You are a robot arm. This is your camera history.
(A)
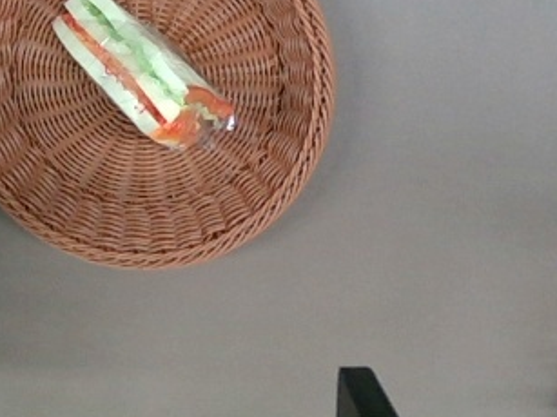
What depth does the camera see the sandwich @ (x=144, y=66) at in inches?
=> 18.4
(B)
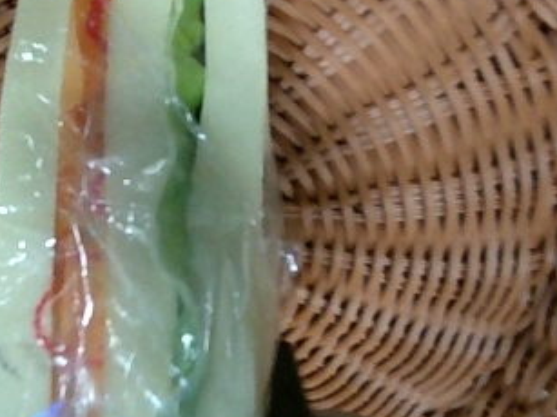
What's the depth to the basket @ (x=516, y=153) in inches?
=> 7.1
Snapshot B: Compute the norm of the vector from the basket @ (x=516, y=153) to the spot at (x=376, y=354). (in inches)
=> 2.8
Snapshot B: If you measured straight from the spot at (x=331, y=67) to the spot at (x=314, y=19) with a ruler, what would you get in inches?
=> 0.5
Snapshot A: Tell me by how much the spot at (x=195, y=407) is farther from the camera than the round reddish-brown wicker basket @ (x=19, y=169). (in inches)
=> 4.7
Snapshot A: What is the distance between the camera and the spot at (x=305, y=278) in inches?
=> 25.2
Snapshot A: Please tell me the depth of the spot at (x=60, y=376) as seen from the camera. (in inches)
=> 25.8
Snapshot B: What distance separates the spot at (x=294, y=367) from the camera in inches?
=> 5.9
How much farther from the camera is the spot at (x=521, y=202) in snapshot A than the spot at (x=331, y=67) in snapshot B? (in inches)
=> 18.1
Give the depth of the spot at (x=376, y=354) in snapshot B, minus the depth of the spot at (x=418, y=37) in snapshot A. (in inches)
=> -14.4
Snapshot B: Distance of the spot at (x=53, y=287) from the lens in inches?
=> 4.5
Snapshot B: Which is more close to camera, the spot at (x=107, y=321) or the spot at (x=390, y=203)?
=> spot at (x=107, y=321)
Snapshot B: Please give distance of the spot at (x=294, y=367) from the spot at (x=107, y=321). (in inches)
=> 1.9
